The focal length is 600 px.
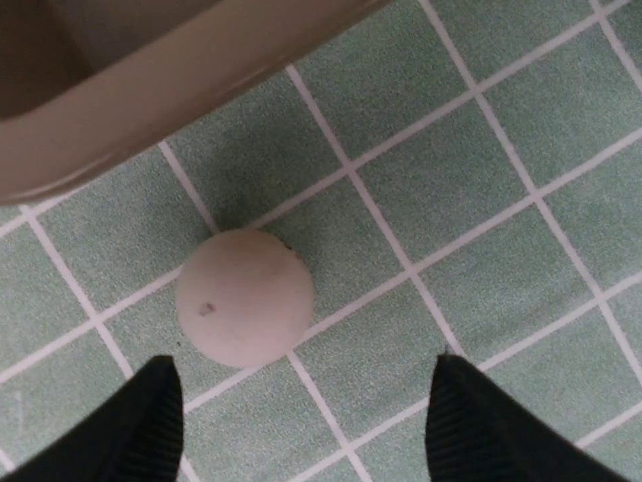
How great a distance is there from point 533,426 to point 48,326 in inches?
6.01

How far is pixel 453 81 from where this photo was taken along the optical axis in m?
0.195

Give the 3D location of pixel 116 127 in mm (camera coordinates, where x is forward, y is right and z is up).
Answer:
(99, -34, 19)

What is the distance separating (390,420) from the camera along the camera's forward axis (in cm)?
19.6

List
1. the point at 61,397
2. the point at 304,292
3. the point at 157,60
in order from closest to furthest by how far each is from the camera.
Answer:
the point at 157,60 < the point at 304,292 < the point at 61,397

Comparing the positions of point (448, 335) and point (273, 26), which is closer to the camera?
point (273, 26)

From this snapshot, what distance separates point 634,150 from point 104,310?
177 mm

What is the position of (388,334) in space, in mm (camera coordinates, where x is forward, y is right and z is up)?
(195, 22, -30)

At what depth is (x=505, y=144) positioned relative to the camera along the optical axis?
196 millimetres

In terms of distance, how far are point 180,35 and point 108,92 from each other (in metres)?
0.015

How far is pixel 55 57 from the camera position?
6.76 inches

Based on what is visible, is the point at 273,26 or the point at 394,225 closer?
the point at 273,26

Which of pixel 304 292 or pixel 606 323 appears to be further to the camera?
pixel 606 323

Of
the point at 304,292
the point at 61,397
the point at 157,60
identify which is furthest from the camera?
the point at 61,397

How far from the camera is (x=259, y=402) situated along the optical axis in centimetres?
19.3

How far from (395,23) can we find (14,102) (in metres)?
0.117

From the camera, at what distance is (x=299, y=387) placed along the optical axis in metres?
0.194

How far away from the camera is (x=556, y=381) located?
20.0 centimetres

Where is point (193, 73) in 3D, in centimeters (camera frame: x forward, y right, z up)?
(9.9, -2.1, 2.8)

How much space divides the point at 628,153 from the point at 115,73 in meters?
0.167

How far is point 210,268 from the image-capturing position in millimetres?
158

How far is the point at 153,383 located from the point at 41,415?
0.365 ft

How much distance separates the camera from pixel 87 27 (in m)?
0.180
